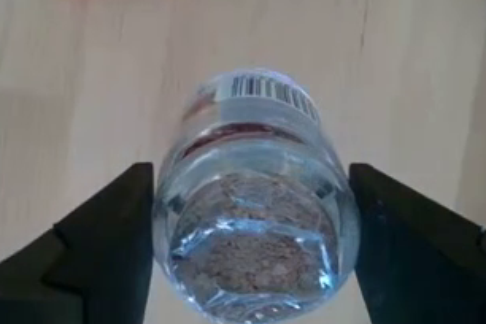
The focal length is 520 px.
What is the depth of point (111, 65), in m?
0.30
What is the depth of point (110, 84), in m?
0.30
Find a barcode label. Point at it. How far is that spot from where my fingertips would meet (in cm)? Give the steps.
Where the fingertips would meet: pixel (255, 188), depth ≈ 10.9 cm
Barcode label: pixel (248, 84), depth ≈ 12.4 cm
Forward = object depth - fingertip depth = 12.4 - 10.9 = 1.5 cm
Right of the fingertips ≈ 0.0 cm
Down from the fingertips ≈ -2.2 cm
Distance = sqrt(forward^2 + right^2 + down^2) = sqrt(1.5^2 + 0.0^2 + (-2.2)^2) = 2.7 cm
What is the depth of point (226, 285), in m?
0.09
